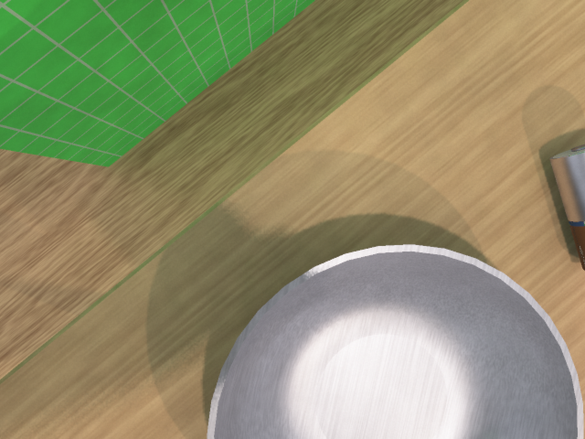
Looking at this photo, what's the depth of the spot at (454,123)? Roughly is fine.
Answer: 11 inches
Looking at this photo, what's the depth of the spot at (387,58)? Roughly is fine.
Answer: 43 inches
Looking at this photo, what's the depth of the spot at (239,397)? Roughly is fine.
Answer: 10 inches
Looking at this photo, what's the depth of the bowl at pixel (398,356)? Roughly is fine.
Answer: 11 inches
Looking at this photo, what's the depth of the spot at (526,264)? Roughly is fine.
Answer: 11 inches
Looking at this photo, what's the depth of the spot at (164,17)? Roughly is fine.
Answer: 25 inches
